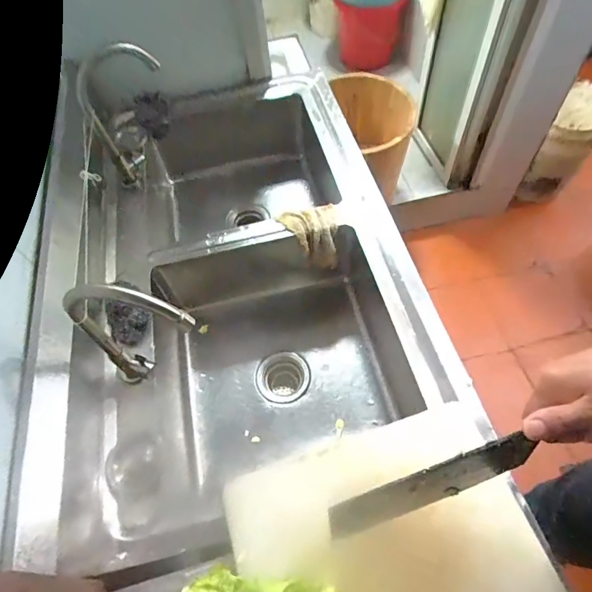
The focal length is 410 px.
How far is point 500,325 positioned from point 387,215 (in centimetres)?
86.3

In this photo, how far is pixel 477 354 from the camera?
1.403 m

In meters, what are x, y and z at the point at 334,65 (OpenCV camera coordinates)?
(0.181, -1.091, 1.940)

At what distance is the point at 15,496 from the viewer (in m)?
0.455

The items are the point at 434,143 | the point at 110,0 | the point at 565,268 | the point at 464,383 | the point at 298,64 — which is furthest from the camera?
the point at 298,64

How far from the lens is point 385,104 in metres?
1.278

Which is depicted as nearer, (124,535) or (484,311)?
(124,535)

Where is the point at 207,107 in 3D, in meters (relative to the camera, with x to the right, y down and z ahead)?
(-0.210, -0.445, 0.969)

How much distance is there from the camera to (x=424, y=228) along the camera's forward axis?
5.085 ft

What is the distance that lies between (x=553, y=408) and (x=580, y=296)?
1.295 metres

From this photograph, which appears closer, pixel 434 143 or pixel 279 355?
pixel 279 355

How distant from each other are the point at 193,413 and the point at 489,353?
102.9 centimetres

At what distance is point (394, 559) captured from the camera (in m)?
0.511

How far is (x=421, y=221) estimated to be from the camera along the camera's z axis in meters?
1.557

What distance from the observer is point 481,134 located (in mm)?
1369

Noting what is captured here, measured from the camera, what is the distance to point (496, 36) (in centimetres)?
120.5

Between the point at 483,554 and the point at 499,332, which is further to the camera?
the point at 499,332

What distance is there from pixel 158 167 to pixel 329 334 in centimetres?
59.5

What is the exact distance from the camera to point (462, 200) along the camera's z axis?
1.525m

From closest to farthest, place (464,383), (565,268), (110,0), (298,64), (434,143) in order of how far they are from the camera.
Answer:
1. (464,383)
2. (110,0)
3. (565,268)
4. (434,143)
5. (298,64)

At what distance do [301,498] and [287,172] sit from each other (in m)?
0.766

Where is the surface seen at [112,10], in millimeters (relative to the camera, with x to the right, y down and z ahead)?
(-384, -598, 858)

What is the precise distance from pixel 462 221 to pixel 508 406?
2.280 ft
